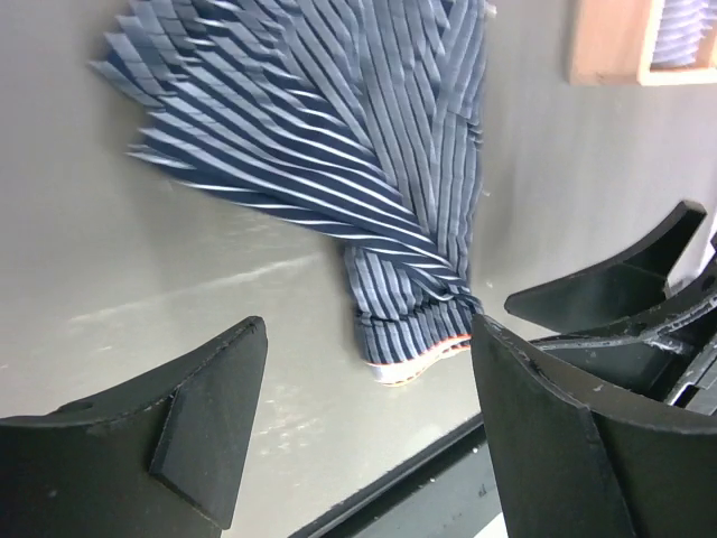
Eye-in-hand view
[request] From this vantage point, how far off is the spot at pixel (503, 158)? Tell me briefly.
[reply] Looks like 29.2 centimetres.
[request] From this vantage point, how far off is the spot at pixel (612, 487)? Tell me briefly.
[reply] Looks like 6.3 centimetres.
[request] From this vantage point, how far off is the spot at pixel (39, 472)? Tell me briefly.
[reply] Looks like 5.3 centimetres.
[request] From this vantage point, how far off is the spot at pixel (661, 241)? Tell me briefly.
[reply] Looks like 24.7 centimetres.
[request] From this vantage point, how far off is the spot at pixel (161, 311)? Tell me briefly.
[reply] Looks like 18.5 centimetres.
